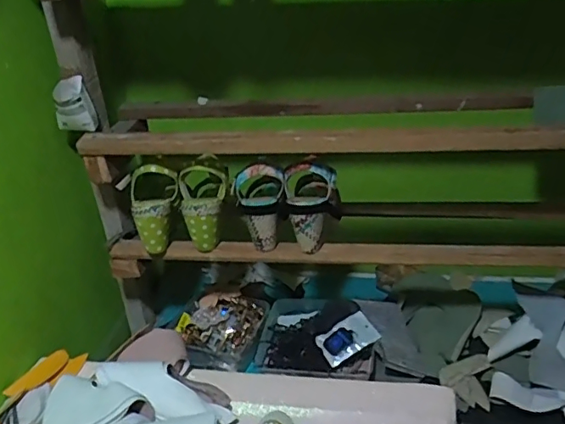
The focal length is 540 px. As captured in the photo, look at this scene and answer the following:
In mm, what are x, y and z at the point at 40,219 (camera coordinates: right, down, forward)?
(-370, 11, 820)

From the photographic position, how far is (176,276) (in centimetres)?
124.6

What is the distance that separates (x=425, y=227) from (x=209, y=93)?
0.571 metres

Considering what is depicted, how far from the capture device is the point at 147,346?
762 mm

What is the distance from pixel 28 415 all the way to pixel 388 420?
47.8 cm

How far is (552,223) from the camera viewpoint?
2.999 ft

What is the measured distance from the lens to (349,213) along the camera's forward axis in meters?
0.981

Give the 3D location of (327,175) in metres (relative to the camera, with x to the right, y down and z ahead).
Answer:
(0.070, -0.057, 0.823)

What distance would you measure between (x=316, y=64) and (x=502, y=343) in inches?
27.57

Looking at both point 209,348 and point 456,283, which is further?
point 456,283

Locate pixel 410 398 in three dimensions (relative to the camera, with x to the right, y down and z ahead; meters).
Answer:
(0.171, 0.250, 0.717)

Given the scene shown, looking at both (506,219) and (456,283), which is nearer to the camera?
(506,219)

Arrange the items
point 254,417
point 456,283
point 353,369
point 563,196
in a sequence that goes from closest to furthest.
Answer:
point 254,417
point 353,369
point 563,196
point 456,283

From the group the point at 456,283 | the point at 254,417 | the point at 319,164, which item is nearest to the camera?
the point at 254,417

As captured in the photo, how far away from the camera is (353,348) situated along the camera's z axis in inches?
35.66

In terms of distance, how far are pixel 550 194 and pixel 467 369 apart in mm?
363

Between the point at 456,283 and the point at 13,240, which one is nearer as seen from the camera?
the point at 13,240

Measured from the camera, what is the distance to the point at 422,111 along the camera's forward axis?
0.816 metres

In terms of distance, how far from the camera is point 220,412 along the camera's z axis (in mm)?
696

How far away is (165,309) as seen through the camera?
1.157m

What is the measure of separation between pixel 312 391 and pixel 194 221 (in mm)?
304

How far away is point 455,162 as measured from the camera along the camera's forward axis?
3.003ft

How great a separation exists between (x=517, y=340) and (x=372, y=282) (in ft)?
1.130
